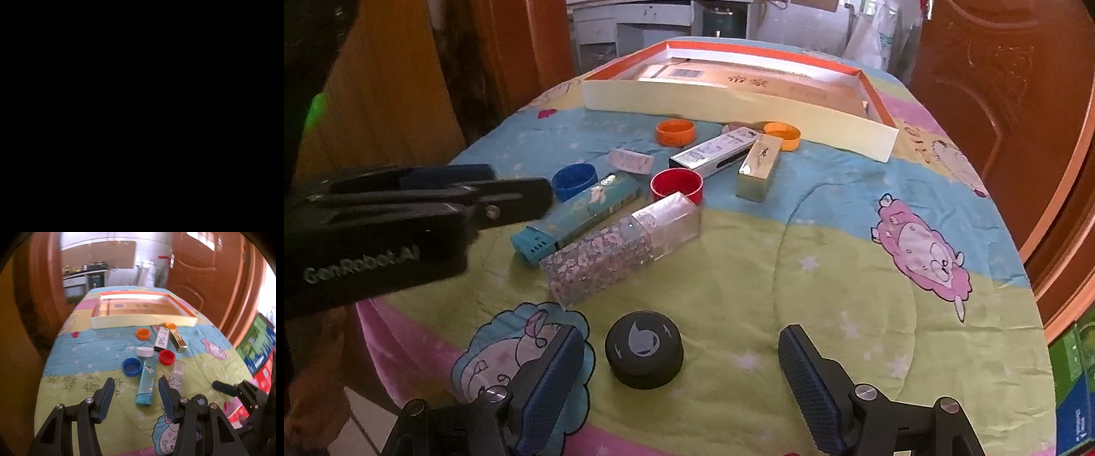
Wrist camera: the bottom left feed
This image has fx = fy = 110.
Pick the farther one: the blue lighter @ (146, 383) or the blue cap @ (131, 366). The farther one is the blue cap.
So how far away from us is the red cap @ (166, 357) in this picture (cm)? It's 18.9 cm away.
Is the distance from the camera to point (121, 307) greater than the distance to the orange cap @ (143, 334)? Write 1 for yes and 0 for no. 1
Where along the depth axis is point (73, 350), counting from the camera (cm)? Around 18.6 cm.
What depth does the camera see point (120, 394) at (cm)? The camera is 14.2 cm from point (120, 394).
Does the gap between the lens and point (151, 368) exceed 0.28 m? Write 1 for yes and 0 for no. 0
